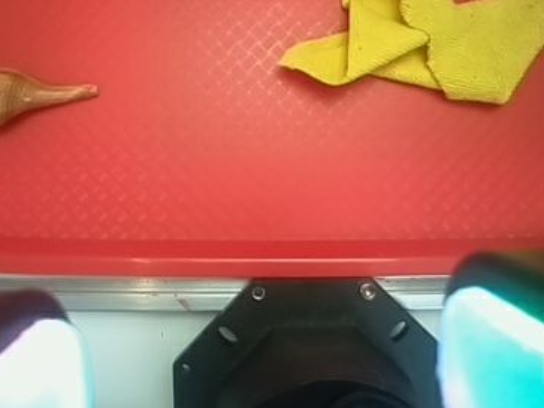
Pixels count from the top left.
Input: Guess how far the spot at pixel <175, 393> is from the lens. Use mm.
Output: About 280 mm from the camera.
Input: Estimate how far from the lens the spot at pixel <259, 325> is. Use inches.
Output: I'd estimate 11.1 in.
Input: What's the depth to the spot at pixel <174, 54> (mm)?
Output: Somewhere near 280 mm.
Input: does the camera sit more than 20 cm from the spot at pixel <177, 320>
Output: yep
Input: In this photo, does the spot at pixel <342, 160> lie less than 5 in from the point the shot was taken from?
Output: nope
